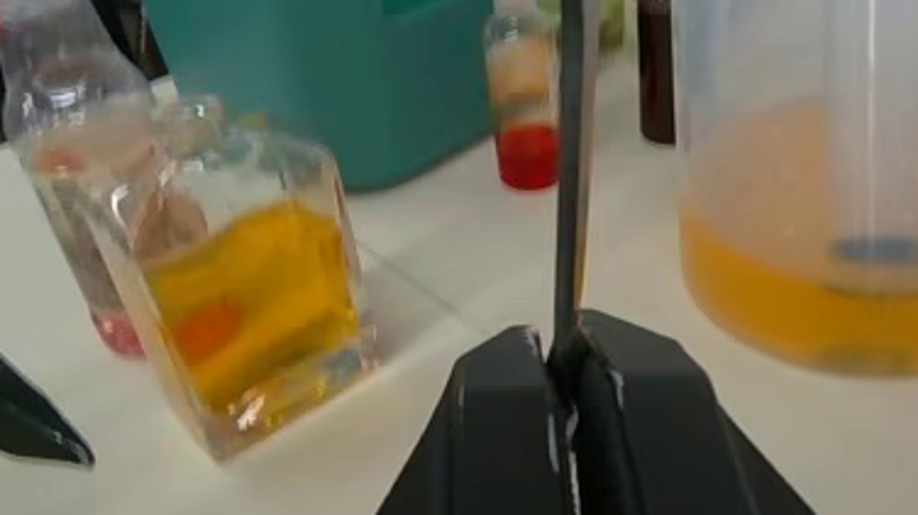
Q: For a 0.033 meters opening, is the liquid at pixel 257,311 narrow enough?
[A] Yes
[B] No
A: [B] No
Q: Please tell me the depth of the liquid at pixel 257,311 as seen from the camera.
[A] 0.389 meters
[B] 0.186 meters
A: [A] 0.389 meters
